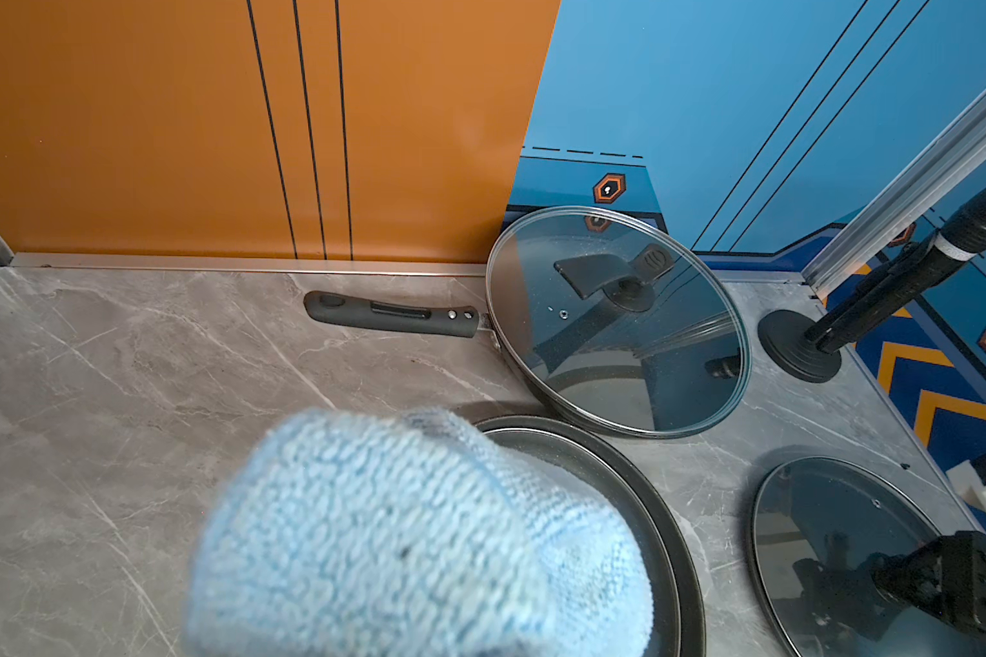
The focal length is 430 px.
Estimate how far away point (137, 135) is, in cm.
43.7
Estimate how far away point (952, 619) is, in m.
0.331
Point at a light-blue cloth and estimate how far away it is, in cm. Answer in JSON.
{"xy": [400, 547], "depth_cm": 7.0}
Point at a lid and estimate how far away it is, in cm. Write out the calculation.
Pixel: (615, 315)
Endpoints: (509, 226), (723, 416)
Size in pixels = √((723 − 509)² + (416 − 226)²) = 286 px
Real size ≈ 31.0 cm
Distance = focal length × real size ÷ size in pixels = 430 × 31.0 ÷ 286 = 46.6 cm
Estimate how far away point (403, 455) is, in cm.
7.6
